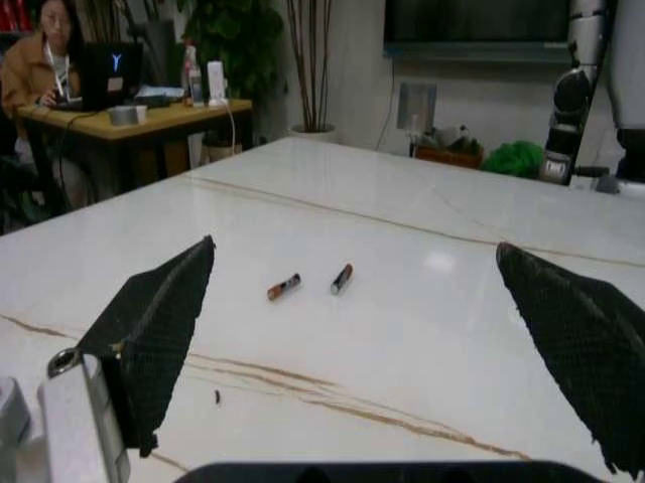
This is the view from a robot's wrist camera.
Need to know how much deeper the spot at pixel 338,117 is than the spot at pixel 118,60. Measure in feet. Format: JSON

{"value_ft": 3.2}

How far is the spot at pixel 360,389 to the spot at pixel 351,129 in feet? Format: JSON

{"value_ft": 8.1}

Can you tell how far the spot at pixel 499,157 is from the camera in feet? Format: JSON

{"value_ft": 5.8}

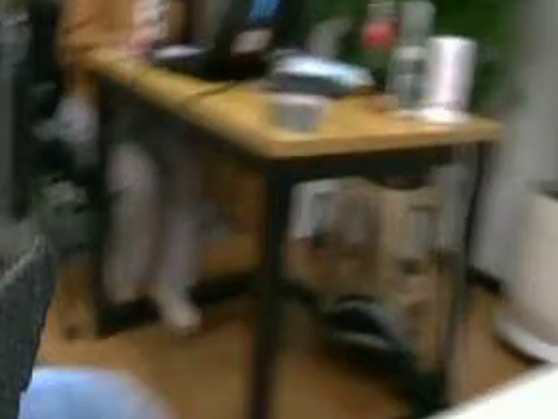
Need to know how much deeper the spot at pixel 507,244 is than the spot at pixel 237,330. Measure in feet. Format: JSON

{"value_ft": 1.7}

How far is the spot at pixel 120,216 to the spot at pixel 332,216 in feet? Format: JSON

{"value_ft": 3.2}

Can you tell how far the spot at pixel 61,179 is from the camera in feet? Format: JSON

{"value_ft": 7.3}

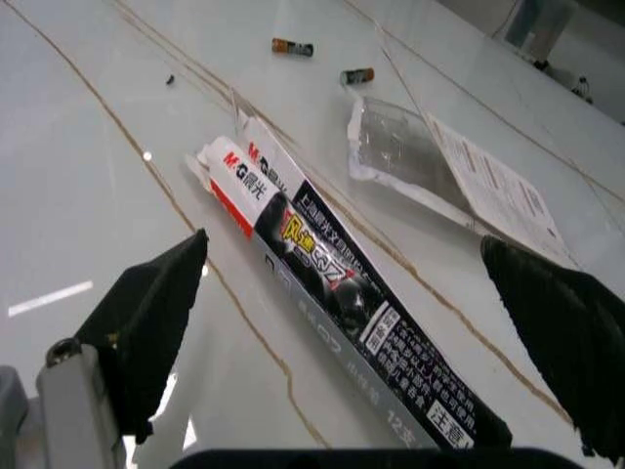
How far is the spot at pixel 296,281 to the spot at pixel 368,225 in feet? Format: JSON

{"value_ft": 0.2}

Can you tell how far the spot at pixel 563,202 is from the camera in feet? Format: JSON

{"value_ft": 0.9}

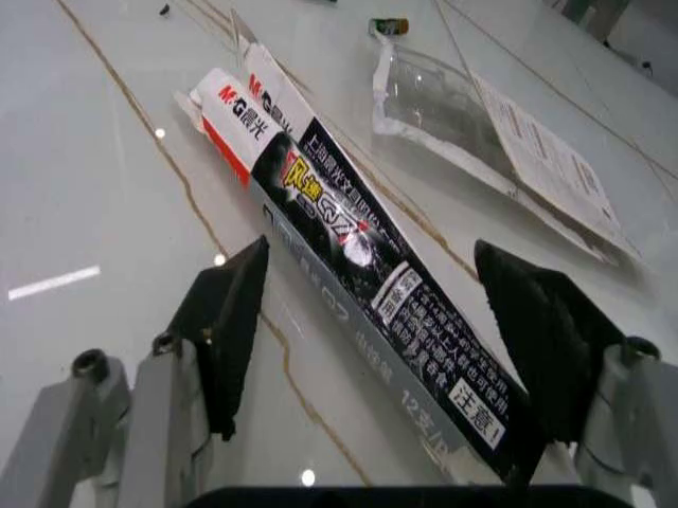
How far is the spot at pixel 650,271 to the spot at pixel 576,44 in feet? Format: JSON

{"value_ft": 1.3}

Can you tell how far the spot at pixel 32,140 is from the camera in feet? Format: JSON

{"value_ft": 0.4}

